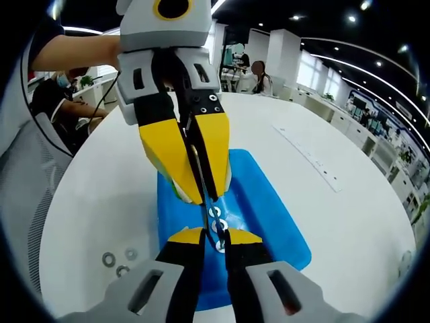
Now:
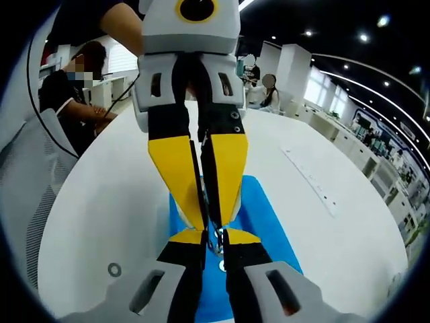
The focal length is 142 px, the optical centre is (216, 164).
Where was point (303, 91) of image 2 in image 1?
[295, 76]
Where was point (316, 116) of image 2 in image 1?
[310, 99]
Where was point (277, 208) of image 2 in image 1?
[275, 184]
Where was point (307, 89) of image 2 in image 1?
[299, 73]
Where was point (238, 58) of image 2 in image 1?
[225, 47]
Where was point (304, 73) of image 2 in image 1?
[294, 57]
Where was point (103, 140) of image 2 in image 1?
[96, 138]
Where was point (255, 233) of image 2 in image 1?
[254, 212]
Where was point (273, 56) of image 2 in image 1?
[261, 43]
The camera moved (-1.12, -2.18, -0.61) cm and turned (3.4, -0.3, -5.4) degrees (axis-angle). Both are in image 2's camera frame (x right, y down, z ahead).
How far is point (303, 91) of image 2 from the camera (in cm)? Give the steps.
Match in image 1: (295, 76)
Lens distortion: too large to triangulate
Depth by eye: about 340.5 cm
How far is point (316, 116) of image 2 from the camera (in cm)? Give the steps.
Match in image 1: (310, 99)
Lens distortion: too large to triangulate
Depth by eye: about 233.7 cm
